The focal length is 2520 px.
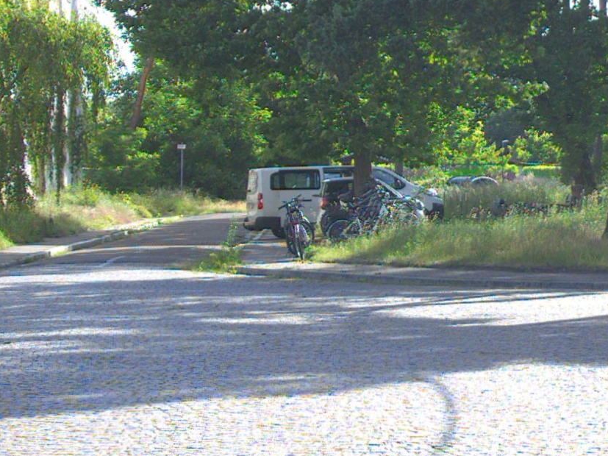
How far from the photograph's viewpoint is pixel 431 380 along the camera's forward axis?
18432 millimetres

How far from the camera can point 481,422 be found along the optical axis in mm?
15426

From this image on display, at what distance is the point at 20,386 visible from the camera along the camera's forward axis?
60.6ft

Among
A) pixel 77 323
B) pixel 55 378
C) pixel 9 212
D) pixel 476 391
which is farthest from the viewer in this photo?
pixel 9 212

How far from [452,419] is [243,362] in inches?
190

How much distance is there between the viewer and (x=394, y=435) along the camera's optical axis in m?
14.6

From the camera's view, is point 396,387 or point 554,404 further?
point 396,387

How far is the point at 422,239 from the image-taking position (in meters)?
42.8

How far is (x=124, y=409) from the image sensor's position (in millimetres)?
16344

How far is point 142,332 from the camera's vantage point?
958 inches

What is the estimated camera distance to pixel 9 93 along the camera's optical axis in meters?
68.8

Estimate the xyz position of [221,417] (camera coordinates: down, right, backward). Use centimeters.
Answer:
(117, -51, -1571)

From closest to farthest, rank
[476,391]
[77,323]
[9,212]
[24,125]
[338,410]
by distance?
[338,410]
[476,391]
[77,323]
[9,212]
[24,125]

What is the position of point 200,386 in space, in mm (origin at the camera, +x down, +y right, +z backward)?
(1118, -738, -17960)

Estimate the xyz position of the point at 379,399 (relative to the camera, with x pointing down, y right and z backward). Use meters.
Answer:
(1.14, 0.51, -16.87)

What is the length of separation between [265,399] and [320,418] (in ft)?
4.02

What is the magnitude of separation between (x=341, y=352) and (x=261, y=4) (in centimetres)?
3571

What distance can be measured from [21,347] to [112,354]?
174 cm

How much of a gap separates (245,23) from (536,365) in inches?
1437

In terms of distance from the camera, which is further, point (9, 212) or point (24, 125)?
point (24, 125)

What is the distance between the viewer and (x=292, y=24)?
55.0 metres

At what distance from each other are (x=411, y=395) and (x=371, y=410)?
112 cm

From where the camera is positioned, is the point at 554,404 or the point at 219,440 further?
the point at 554,404
